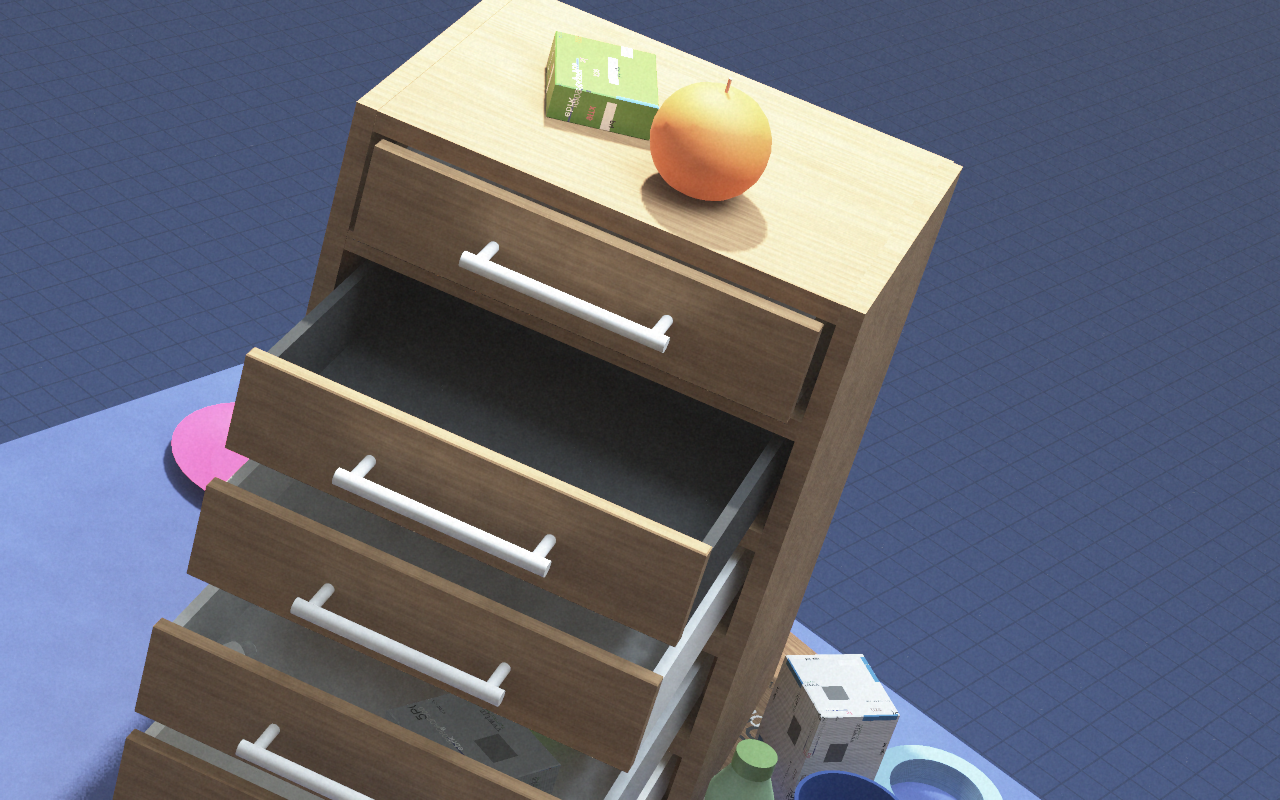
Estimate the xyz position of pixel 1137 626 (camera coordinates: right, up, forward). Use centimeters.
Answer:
(72.3, -32.9, 408.4)

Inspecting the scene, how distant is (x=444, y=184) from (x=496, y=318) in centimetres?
19.2

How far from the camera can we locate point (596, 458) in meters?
1.90

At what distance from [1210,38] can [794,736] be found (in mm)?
4357

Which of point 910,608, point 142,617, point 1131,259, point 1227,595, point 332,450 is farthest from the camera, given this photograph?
point 1131,259

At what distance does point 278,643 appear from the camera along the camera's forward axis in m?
1.94

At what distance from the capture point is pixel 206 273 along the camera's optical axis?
4214 mm

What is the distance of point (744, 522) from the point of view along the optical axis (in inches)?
72.66

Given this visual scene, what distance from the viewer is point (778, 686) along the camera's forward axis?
2.08 m

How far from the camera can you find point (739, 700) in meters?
2.05

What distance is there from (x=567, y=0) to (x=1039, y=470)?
154.0 centimetres

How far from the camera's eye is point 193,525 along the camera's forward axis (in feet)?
7.27

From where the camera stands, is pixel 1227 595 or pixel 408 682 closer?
pixel 408 682

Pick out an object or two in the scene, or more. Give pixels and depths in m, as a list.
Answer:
- box [826,719]: 2.018 m

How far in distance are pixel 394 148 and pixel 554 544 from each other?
0.29 m

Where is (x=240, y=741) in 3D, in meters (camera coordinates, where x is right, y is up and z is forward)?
(-0.259, -0.222, 1.824)

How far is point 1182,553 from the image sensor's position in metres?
4.29

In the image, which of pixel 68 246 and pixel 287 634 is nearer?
pixel 287 634
